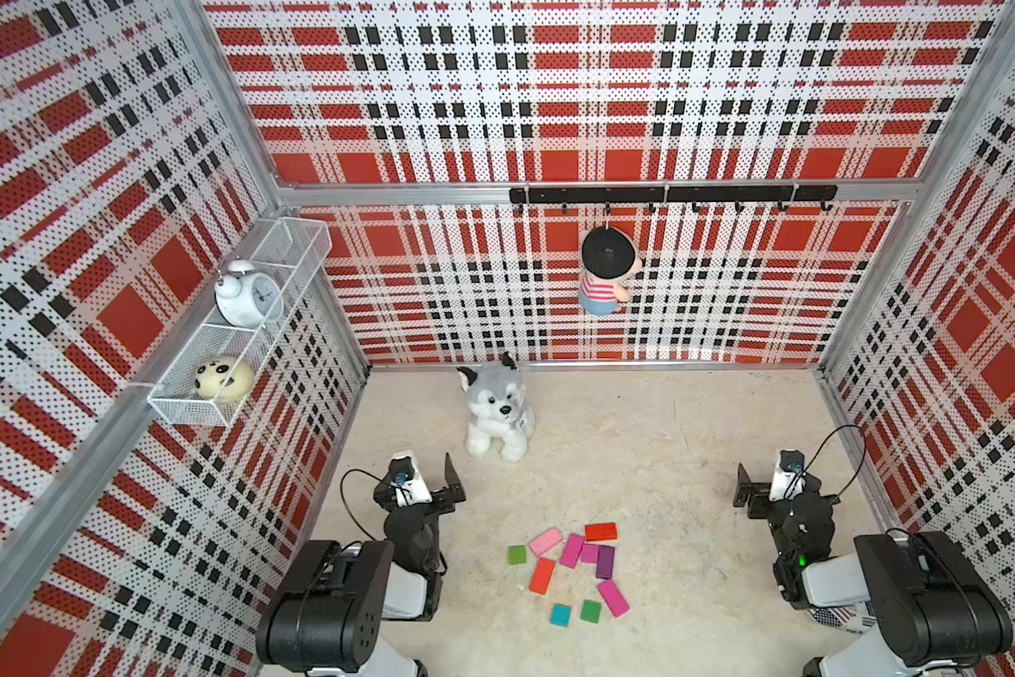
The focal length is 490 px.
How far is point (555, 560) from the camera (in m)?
0.914
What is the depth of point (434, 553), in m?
0.759
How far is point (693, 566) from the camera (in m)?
0.917
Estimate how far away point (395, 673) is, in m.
0.608
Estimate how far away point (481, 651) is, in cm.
82.1
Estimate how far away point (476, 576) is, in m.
0.905
